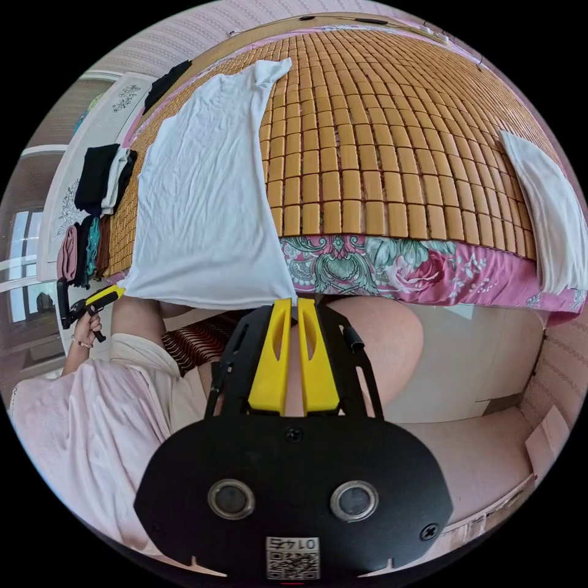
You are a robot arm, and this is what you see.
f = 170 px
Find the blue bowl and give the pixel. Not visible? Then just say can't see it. can't see it
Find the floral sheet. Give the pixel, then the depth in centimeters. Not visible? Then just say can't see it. <380, 263>, 18.0 cm
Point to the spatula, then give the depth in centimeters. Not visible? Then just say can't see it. can't see it
